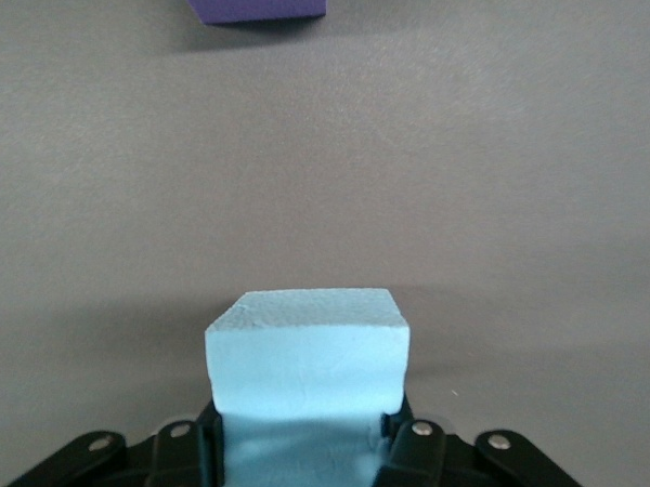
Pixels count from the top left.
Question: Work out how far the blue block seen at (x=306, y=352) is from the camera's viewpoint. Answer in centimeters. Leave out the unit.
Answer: 11.9

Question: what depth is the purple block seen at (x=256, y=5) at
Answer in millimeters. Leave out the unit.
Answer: 192

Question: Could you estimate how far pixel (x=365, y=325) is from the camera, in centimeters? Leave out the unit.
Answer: 12.0

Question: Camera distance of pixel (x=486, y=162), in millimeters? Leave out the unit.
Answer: 218

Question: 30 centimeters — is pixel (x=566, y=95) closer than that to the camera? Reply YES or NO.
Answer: YES

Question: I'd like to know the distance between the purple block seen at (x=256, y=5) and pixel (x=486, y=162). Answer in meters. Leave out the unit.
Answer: 0.136

